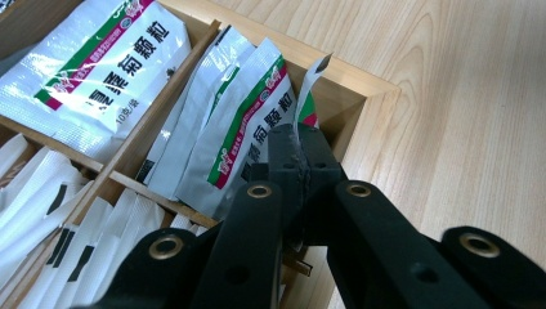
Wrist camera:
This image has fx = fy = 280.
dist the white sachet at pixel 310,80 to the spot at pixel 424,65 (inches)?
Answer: 6.3
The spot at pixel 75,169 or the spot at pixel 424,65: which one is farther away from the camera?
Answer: spot at pixel 424,65
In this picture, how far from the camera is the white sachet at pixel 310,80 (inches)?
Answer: 4.1
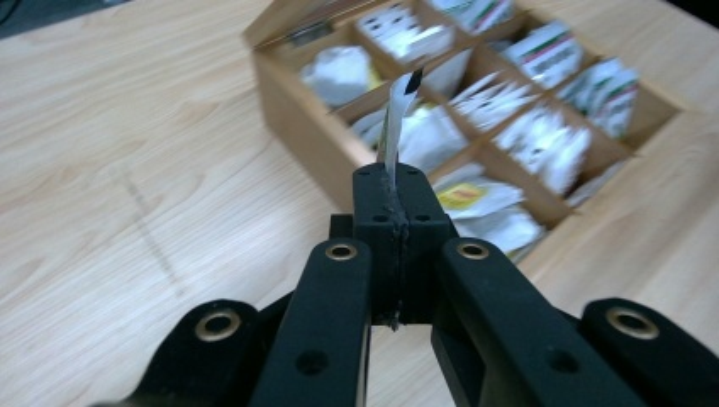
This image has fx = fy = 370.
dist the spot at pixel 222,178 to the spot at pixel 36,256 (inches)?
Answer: 5.1
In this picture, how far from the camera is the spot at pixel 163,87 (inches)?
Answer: 12.8
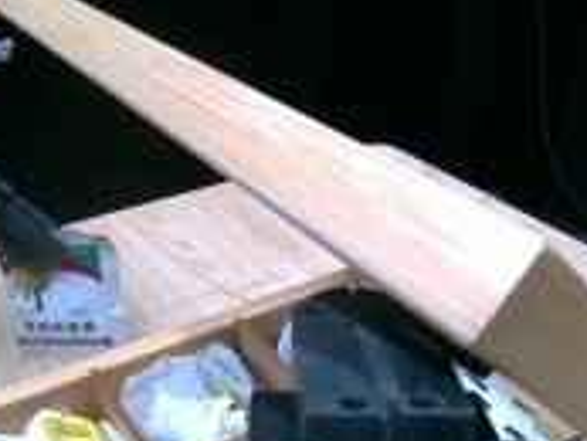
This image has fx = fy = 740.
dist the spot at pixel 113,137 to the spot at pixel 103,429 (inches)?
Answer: 34.4
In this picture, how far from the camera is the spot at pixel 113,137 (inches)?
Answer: 44.2
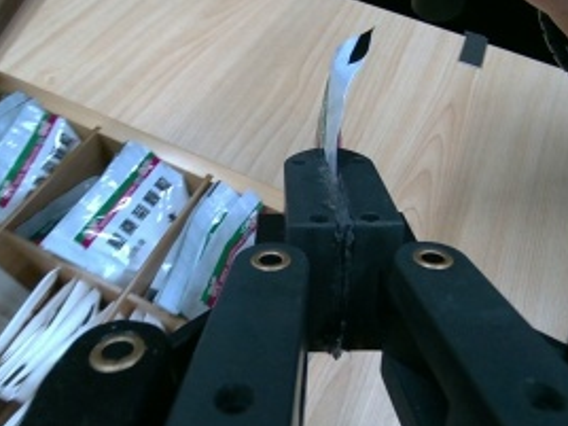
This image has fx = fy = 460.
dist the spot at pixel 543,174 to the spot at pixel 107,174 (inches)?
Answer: 12.3
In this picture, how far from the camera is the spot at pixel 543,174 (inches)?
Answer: 13.7
